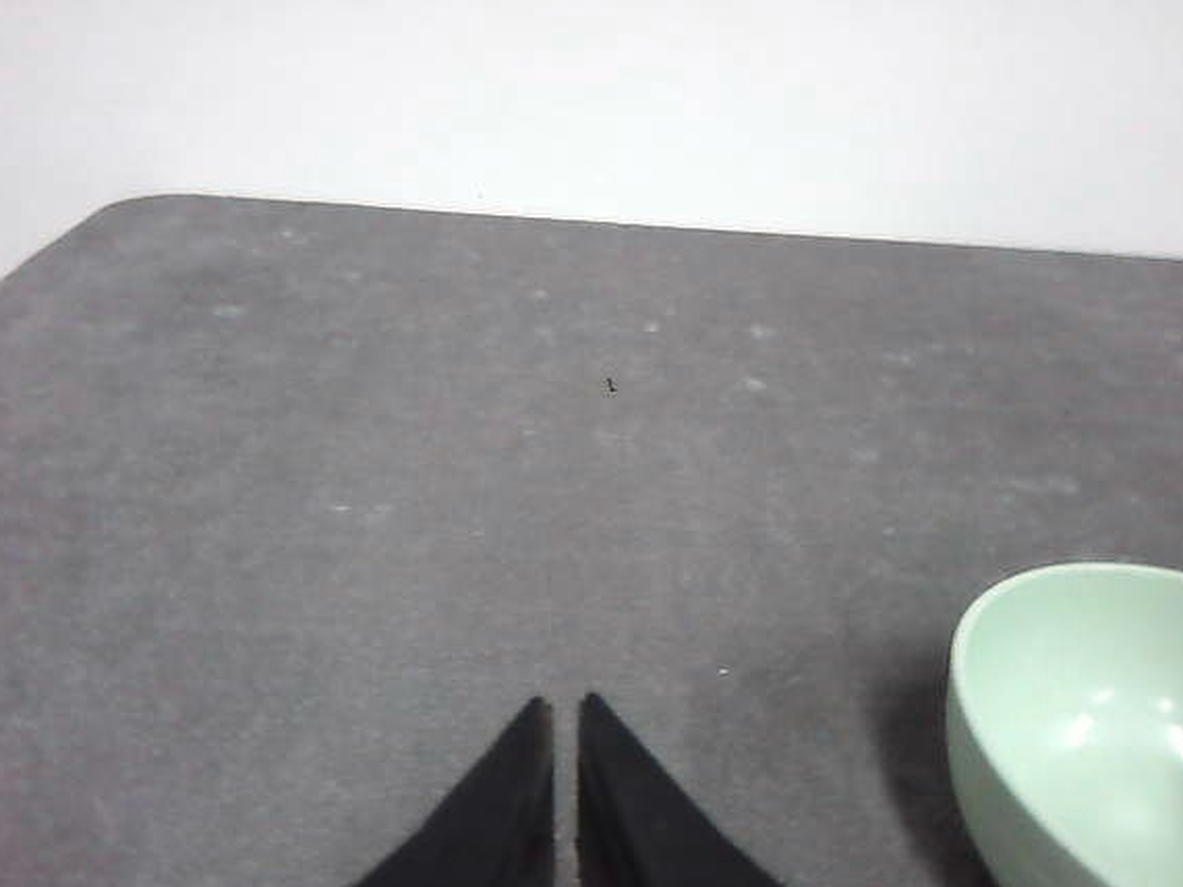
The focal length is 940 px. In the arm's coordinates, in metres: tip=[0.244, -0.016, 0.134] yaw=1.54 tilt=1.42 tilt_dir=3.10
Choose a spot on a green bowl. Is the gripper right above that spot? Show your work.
Green bowl: at (1094, 765)
Where the gripper would land: below the picture
Offset right in the picture ≈ 0.157 m
Offset up in the picture ≈ 0.107 m
Picture right, in the arm's axes = (cos(yaw), sin(yaw)) = (cos(1.54), sin(1.54)) = (0.031, 1.000)
Picture up, in the arm's axes = (-sin(yaw), cos(yaw)) = (-1.000, 0.031)
Move = offset right · picture right + offset up · picture up = 0.157 · (0.031, 1.000) + 0.107 · (-1.000, 0.031) = (-0.102, 0.160) m
New position = tip + move = (0.244, -0.016) + (-0.102, 0.160) = (0.142, 0.144) m
Distance to move = √((-0.102)² + 0.160²) = 0.190 m
Lined up (within 0.02 m)? 0.190 ≥ 0.02, so no
